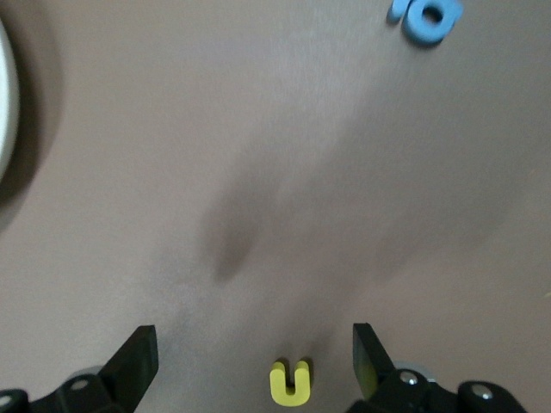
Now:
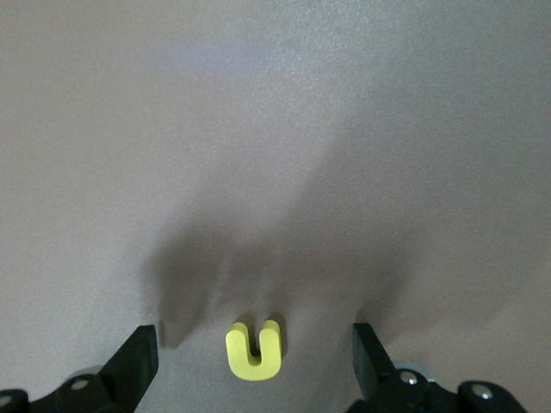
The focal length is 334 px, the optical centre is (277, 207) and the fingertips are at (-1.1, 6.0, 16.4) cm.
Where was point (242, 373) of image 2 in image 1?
[281, 401]
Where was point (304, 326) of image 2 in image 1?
[328, 366]
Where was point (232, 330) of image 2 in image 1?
[274, 369]
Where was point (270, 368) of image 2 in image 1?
[302, 397]
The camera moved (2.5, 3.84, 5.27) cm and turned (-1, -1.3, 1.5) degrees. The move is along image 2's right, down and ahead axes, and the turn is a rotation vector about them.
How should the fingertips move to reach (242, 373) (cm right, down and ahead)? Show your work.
Same point in image 1: (281, 401)
Lens distortion: small
With the camera's turn undone = (281, 401) rotated by (1, 1.3, -1.5) degrees = (293, 393)
Shift in x = 293 − 242 = 51 px
Pixels from centre = 293 − 277 = 16 px
Depth = (focal length × move right − pixels from centre × move ahead) ÷ shift = (334 × 2.5 − 16 × 5.27) ÷ 51 = (835 − 84.32) ÷ 51 = 750.68 ÷ 51 = 14.7 cm
Right of the camera = (x − centre x) × depth ÷ focal length = (242 − 277) × 14.7 ÷ 334 = -1.5 cm
Down from the camera = (y − centre y) × depth ÷ focal length = (373 − 207) × 14.7 ÷ 334 = 7.3 cm
Offset = (right, down, depth) − fingertips = (-1.5, 7.3, 14.7) − (-1.1, 6.0, 16.4) = (-0.4, 1.3, -1.7) cm
Would the fingertips close on that exact spot? maybe
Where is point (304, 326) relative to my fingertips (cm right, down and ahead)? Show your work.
Same point in image 1: (328, 366)
Lens distortion: small
With the camera's turn undone = (328, 366) rotated by (1, 1.3, -1.5) degrees = (339, 358)
Shift in x = 339 − 304 = 35 px
Pixels from centre = 339 − 277 = 62 px
Depth = (focal length × move right − pixels from centre × move ahead) ÷ shift = (334 × 2.5 − 62 × 5.27) ÷ 35 = (835 − 326.74) ÷ 35 = 508.26 ÷ 35 = 14.5 cm
Right of the camera = (x − centre x) × depth ÷ focal length = (304 − 277) × 14.5 ÷ 334 = 1.2 cm
Down from the camera = (y − centre y) × depth ÷ focal length = (326 − 207) × 14.5 ÷ 334 = 5.2 cm
Offset = (right, down, depth) − fingertips = (1.2, 5.2, 14.5) − (-1.1, 6.0, 16.4) = (2.3, -0.8, -1.9) cm
Would the fingertips close on that exact spot? maybe
